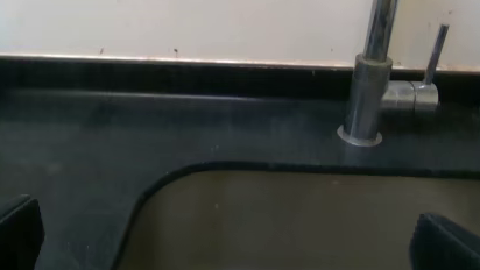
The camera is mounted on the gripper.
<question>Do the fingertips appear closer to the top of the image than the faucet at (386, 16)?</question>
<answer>no</answer>
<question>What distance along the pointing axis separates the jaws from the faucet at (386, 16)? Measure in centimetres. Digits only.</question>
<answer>29.4</answer>
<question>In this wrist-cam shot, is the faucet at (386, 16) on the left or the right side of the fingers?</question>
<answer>right</answer>
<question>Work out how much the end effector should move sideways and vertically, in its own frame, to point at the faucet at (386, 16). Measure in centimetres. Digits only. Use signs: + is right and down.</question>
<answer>(15.0, 3.6)</answer>
